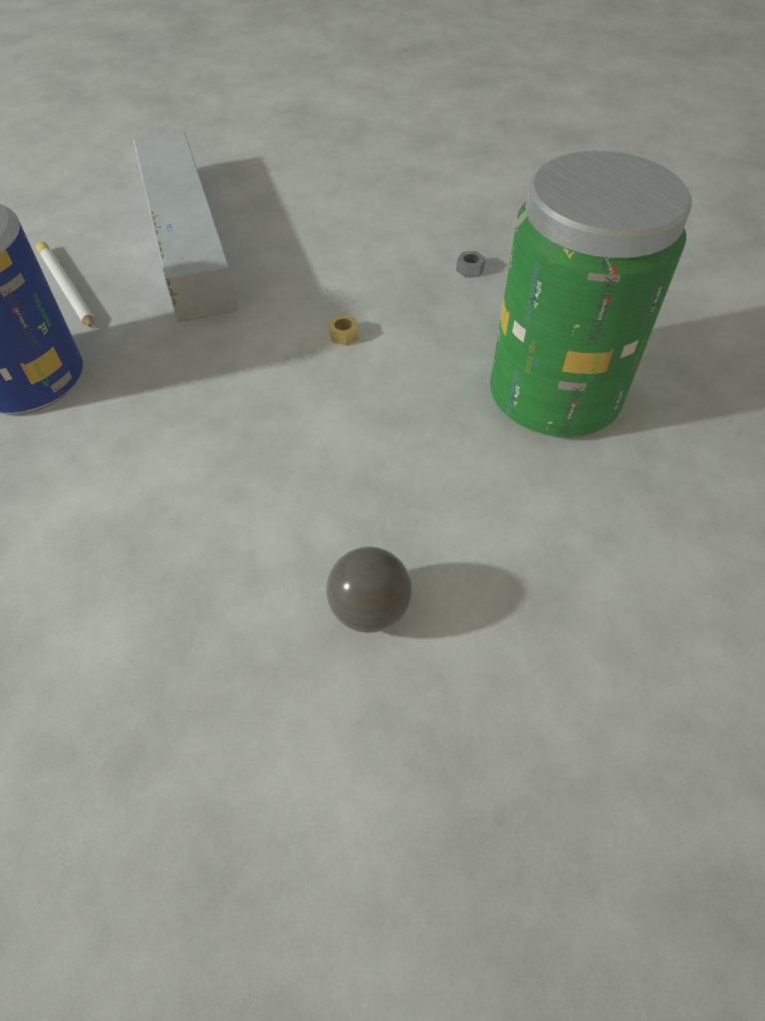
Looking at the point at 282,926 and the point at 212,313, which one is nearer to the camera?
the point at 282,926

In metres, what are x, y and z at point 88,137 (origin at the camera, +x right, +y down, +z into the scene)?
(-0.288, -0.366, 0.671)

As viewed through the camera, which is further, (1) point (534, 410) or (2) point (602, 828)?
(1) point (534, 410)

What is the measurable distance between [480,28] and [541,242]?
2.192 ft

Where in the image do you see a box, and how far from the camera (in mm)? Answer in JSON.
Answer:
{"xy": [184, 228], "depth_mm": 507}

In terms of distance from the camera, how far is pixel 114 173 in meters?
0.628

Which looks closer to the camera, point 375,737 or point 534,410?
point 375,737

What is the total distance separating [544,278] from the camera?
348 millimetres

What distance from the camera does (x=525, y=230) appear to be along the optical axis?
35.1 centimetres

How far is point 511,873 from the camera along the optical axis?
0.285 meters

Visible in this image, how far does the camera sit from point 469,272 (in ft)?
1.732

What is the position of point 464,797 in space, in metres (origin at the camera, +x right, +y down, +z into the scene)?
(0.036, 0.127, 0.303)

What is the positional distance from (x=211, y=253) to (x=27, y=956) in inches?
16.52

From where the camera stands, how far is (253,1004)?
10.20 inches

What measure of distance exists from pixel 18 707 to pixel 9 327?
0.215 m

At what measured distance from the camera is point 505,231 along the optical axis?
56.9 cm

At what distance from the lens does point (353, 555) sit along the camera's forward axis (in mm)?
332

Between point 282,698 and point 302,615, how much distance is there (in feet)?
0.148

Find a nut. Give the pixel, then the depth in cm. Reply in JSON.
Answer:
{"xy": [470, 264], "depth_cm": 52.4}
